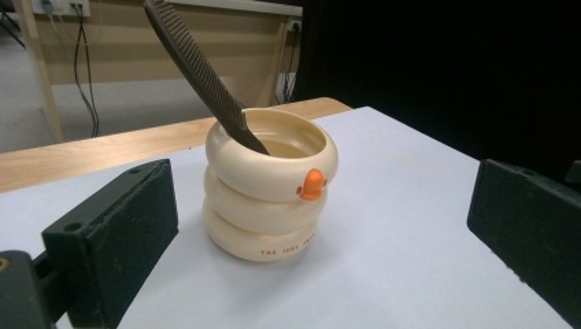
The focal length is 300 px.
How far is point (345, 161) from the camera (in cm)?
41.4
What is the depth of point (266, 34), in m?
1.71
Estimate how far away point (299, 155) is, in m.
0.26
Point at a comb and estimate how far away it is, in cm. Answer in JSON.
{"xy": [171, 32], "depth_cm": 17.2}
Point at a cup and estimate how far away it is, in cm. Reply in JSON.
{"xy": [265, 200], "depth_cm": 20.9}
